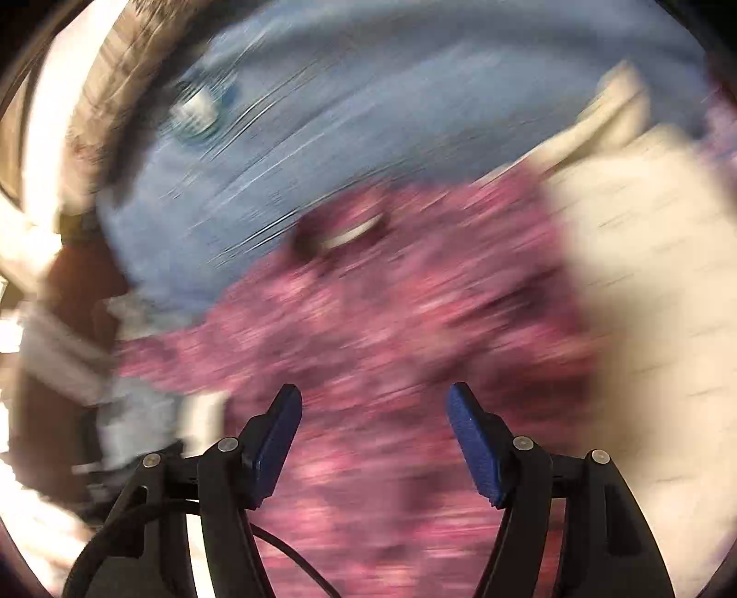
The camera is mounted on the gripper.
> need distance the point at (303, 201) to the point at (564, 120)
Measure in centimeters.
31.6
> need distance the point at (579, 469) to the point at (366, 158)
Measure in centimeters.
31.3
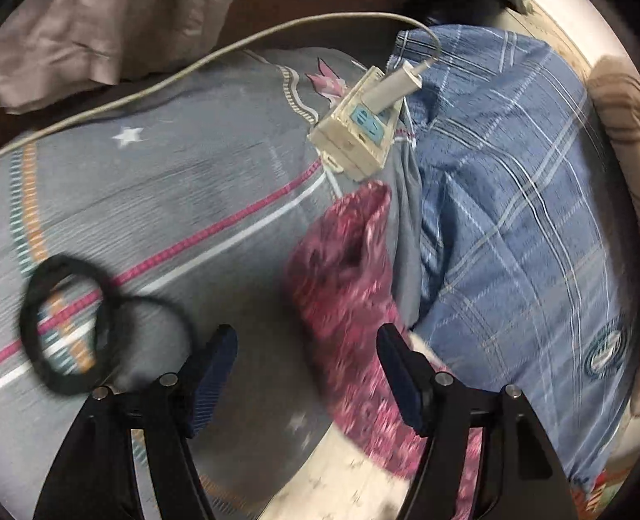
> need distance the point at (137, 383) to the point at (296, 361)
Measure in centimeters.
10.3
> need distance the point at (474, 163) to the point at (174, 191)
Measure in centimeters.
28.6
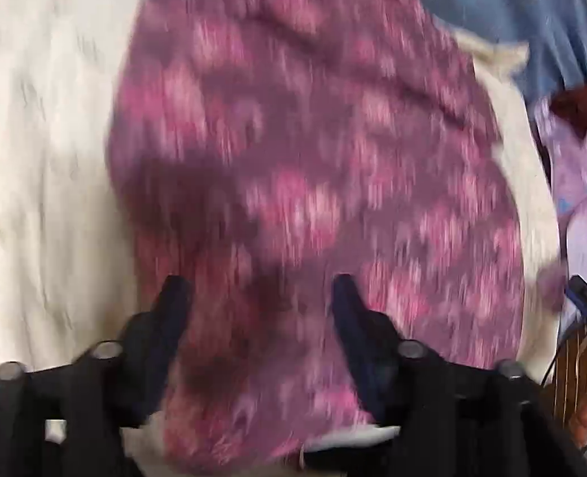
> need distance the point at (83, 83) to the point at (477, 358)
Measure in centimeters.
39.7
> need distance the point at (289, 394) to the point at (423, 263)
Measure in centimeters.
15.0
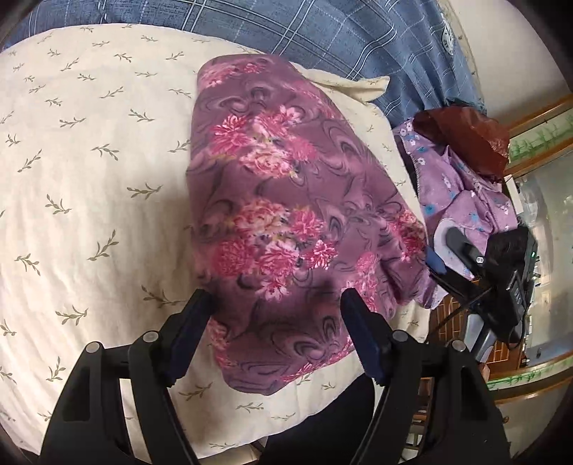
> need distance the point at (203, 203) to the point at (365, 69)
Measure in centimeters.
41.7
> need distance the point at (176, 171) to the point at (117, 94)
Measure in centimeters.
11.3
